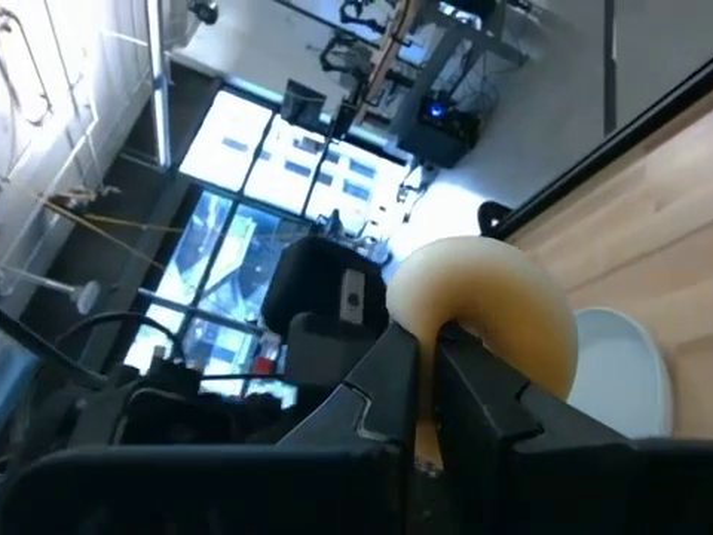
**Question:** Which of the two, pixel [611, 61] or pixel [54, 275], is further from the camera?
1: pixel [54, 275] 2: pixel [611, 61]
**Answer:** 1

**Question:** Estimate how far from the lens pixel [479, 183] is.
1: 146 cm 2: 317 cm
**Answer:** 2

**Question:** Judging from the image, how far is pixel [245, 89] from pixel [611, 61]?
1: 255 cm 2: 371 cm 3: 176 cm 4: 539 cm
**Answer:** 2

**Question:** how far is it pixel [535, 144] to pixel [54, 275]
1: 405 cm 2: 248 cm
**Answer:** 1

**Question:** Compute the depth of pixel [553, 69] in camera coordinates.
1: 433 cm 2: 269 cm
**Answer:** 2

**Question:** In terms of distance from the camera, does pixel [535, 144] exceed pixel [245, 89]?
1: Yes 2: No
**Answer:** 2

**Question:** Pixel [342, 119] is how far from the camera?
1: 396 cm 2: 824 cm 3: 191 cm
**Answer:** 1

